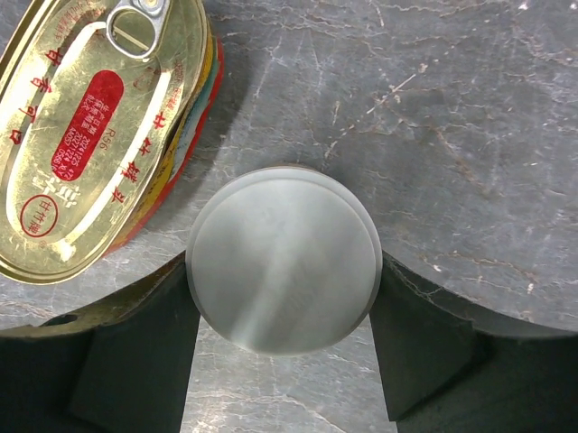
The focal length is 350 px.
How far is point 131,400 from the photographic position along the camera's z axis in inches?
3.09

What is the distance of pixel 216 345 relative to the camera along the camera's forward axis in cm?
20.8

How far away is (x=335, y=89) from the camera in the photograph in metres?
0.18

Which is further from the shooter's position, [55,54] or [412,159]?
[412,159]

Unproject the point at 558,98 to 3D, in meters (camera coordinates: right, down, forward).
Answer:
(0.147, -0.065, 0.190)

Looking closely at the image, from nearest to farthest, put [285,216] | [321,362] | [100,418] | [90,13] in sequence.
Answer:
1. [100,418]
2. [285,216]
3. [90,13]
4. [321,362]

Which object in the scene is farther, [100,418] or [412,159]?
[412,159]

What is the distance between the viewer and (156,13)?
0.453 ft

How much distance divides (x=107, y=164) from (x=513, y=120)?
8.14 inches

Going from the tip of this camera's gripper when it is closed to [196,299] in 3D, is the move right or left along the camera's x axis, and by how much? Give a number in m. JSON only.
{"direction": "left", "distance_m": 0.029}

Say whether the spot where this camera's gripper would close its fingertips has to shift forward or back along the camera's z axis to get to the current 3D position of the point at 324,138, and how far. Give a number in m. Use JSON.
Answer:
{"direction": "forward", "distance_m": 0.040}

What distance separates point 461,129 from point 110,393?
0.644 feet

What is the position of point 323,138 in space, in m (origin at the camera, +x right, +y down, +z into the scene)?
(0.019, -0.043, 0.189)

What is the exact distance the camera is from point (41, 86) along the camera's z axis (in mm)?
143

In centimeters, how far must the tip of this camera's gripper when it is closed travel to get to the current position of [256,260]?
3.6

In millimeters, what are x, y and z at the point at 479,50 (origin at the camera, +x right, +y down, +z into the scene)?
(100, -88, 184)

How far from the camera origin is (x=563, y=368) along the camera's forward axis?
0.157 feet

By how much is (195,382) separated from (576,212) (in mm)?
246

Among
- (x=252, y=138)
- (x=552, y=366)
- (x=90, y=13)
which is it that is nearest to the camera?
(x=552, y=366)

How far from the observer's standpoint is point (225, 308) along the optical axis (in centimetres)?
11.8

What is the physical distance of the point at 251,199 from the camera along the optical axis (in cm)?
11.2

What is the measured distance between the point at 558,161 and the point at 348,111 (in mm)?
123

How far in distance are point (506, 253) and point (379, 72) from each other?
0.419 ft

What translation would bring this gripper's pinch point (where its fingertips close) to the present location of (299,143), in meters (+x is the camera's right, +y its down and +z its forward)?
(0.007, -0.056, 0.040)

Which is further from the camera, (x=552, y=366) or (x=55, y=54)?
(x=55, y=54)

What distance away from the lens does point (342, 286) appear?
0.12 metres
